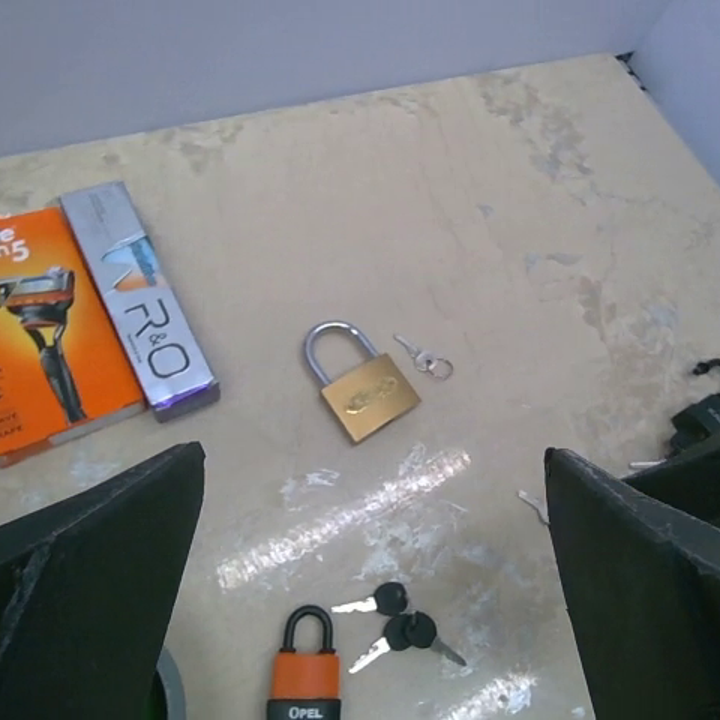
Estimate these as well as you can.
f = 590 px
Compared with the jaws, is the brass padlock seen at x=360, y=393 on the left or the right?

left

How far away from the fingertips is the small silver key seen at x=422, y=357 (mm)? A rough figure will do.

361

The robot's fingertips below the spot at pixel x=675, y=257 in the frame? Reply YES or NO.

YES.

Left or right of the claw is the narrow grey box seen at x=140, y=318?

left

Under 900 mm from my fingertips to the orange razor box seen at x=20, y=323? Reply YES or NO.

YES.

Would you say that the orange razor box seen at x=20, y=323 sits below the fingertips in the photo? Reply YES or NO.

NO.

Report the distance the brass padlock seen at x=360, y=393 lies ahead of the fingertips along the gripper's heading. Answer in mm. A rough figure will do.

209

